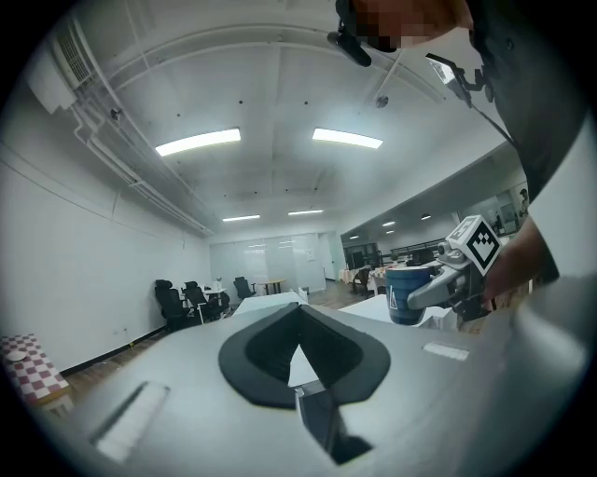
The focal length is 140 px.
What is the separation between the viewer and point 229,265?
5.331 meters

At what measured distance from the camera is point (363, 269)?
4.024 metres

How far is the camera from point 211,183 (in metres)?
3.729

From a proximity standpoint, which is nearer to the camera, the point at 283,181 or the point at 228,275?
the point at 283,181

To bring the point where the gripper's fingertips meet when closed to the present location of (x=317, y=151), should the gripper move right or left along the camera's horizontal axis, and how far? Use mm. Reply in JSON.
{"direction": "right", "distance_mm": 467}

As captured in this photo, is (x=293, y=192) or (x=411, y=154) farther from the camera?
(x=293, y=192)

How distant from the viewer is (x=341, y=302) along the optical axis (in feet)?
12.042

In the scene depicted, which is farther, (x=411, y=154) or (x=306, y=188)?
(x=306, y=188)

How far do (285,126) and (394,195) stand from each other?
324.3 centimetres

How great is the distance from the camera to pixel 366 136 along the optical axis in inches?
71.85

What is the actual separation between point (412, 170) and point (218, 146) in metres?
4.503

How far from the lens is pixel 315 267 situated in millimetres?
5834

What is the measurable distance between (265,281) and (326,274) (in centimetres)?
259.5

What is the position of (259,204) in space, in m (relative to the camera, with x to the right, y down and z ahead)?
(-1.632, -1.382, 5.635)

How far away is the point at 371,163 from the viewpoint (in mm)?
3827

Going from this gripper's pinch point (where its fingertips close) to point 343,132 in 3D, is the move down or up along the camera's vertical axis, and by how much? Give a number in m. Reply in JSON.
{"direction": "up", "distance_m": 1.608}

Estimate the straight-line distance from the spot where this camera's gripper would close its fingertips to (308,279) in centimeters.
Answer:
583.7

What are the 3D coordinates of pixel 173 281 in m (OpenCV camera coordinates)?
(-3.444, 1.219, 3.025)

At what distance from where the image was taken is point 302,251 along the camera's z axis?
19.390 feet

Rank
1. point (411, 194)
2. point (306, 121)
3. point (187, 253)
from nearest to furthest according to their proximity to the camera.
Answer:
point (306, 121) → point (411, 194) → point (187, 253)

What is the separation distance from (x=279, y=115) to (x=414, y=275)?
3.136 m

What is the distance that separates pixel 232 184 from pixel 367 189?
14.610 ft

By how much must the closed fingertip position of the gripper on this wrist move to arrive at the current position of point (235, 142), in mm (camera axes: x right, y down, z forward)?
(-1390, -2140, 2452)

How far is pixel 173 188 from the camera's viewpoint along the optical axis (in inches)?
121.64

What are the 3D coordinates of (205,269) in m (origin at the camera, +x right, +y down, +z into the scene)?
(-3.697, 1.272, 4.907)

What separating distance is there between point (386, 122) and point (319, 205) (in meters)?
4.098

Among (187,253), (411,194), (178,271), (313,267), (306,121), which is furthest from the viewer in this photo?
(313,267)
